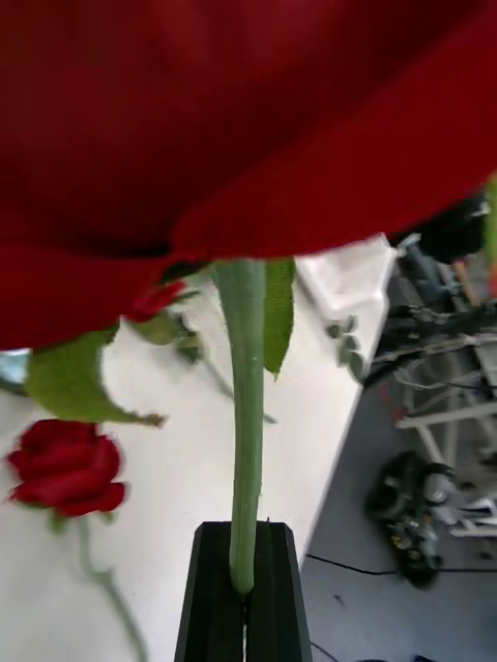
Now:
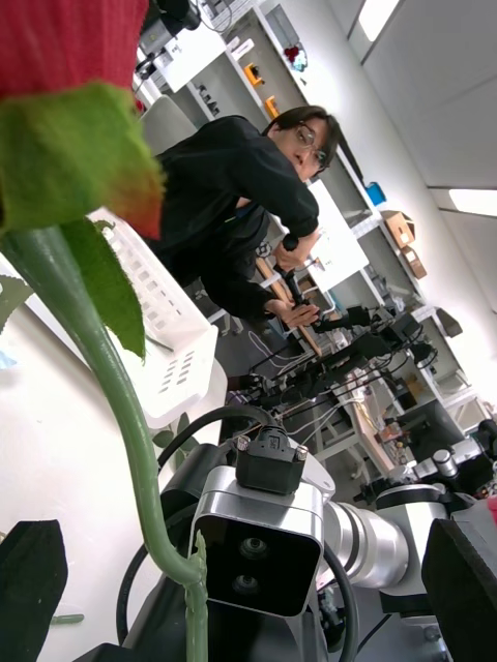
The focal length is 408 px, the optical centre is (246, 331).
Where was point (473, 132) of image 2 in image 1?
out of view
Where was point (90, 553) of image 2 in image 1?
[278, 386]
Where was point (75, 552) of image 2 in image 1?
[270, 381]
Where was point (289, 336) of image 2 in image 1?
[444, 292]
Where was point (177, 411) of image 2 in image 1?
[349, 309]
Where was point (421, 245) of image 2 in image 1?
out of view
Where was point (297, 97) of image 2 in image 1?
out of view
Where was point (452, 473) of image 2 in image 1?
out of view
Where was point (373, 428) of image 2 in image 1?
out of view
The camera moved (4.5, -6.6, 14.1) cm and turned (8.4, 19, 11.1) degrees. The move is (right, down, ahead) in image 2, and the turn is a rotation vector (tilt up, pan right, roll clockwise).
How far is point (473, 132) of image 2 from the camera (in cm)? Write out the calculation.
Same point in image 1: out of view, so can't triangulate
Depth by eye: about 378.2 cm
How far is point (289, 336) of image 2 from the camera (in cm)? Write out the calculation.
Same point in image 1: (444, 292)
Lens distortion: small
With the camera's turn undone = (444, 292) rotated by (-8.4, -19, -11.1) degrees = (291, 332)
Disparity in y = 332 - 336 = -4 px, too small to triangulate
Depth by eye: about 455.2 cm
